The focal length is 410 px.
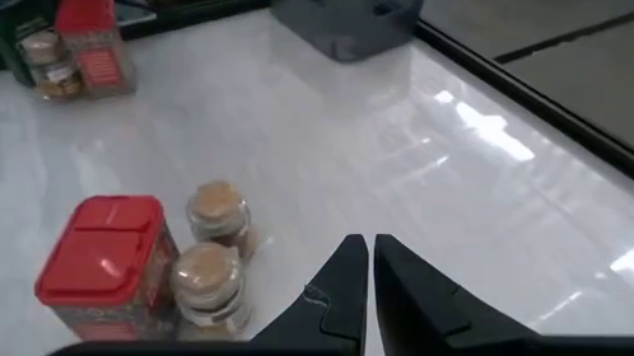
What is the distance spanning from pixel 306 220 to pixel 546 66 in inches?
89.93

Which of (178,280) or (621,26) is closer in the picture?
(178,280)

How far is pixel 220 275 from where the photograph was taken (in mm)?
233

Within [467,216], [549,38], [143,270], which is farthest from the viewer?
[549,38]

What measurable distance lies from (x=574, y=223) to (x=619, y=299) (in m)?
0.07

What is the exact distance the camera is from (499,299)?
28.5 centimetres

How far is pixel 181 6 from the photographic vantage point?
569 millimetres

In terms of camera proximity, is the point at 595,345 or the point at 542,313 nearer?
the point at 595,345

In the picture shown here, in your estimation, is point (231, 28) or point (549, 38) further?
point (549, 38)

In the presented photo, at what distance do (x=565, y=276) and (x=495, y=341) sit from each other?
295 millimetres

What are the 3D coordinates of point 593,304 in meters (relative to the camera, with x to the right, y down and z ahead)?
(0.198, 0.090, 0.282)

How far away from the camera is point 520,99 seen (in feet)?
1.45

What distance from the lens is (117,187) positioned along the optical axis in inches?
14.17

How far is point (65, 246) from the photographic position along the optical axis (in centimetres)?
21.9

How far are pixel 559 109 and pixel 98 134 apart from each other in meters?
0.46

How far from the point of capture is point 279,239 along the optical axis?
322 millimetres

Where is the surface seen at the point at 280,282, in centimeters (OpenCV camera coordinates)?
(-2.5, 7.5, 29.6)

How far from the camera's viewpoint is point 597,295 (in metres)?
0.29

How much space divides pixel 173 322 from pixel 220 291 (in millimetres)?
49

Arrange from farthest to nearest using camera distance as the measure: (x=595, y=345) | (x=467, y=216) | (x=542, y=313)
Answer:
(x=467, y=216), (x=542, y=313), (x=595, y=345)

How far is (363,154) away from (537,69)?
2140 mm

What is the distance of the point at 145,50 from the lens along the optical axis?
20.62 inches

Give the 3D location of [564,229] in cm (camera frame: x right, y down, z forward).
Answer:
(20.3, 4.2, 32.7)
